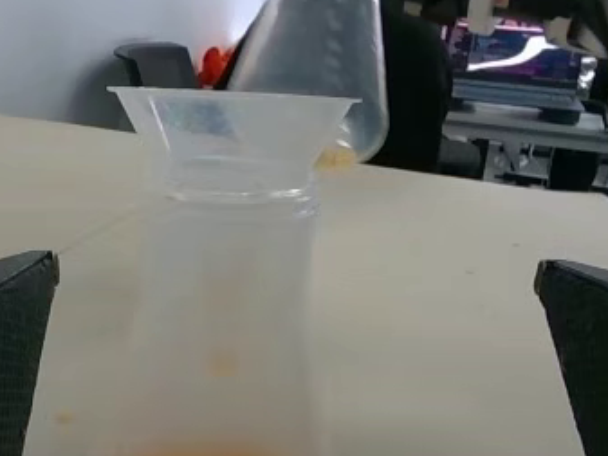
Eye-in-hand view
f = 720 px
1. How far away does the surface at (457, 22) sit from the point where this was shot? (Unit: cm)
33.1 cm
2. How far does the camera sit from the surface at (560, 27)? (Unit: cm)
32.7 cm
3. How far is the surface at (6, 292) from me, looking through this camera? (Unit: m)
0.078 m
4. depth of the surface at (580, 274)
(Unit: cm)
9.4 cm
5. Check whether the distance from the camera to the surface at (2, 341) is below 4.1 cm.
No
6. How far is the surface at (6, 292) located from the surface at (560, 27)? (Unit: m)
0.305 m
